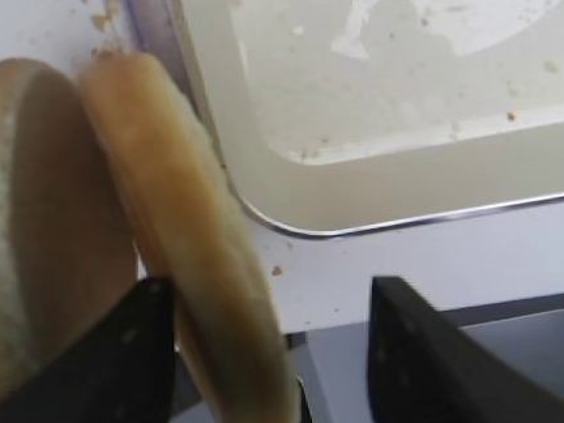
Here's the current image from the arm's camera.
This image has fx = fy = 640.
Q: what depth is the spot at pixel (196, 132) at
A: Around 11.3cm.
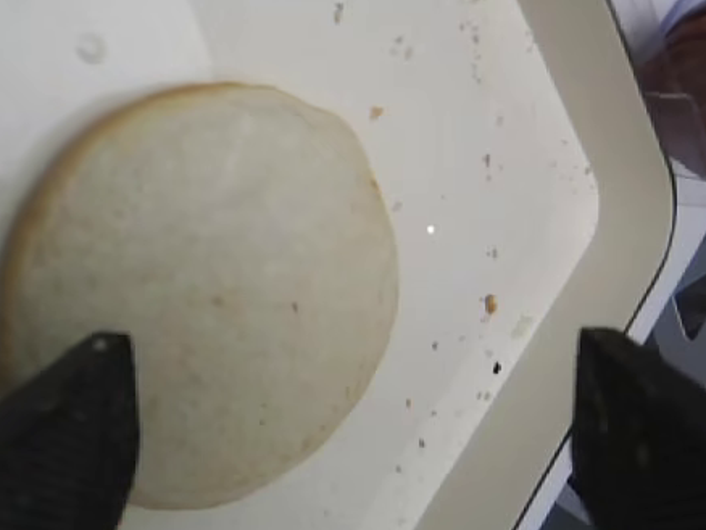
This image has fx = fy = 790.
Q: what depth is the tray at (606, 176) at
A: Around 28.0cm.
